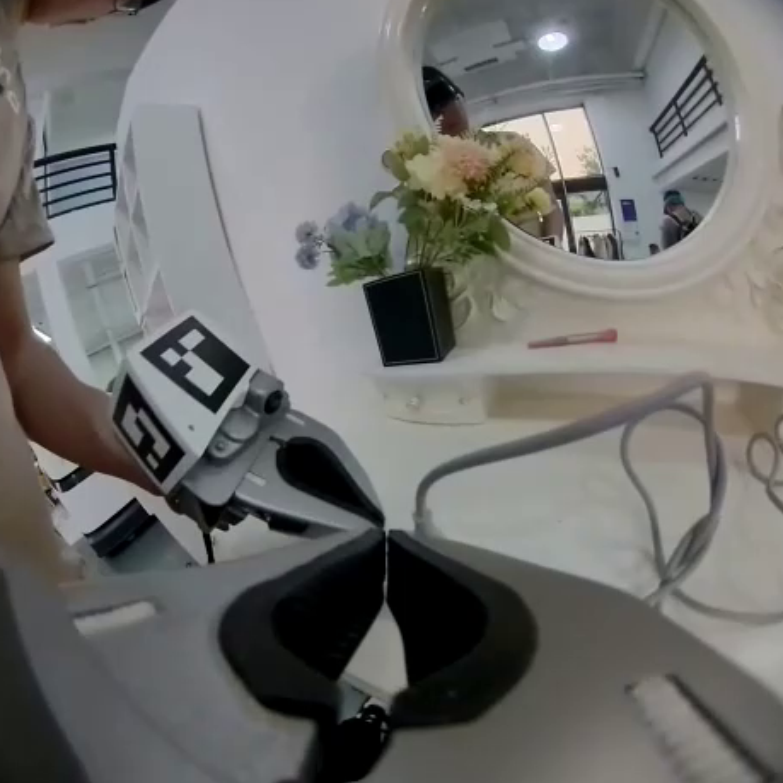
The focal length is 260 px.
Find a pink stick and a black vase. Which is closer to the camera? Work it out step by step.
Pink stick: at (572, 338), depth ≈ 27.9 cm
Black vase: at (408, 314), depth ≈ 31.8 cm
Depths: 27.9 < 31.8
Answer: pink stick
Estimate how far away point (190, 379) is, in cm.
12.4
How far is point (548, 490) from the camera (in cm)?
21.4
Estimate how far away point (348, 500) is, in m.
0.19
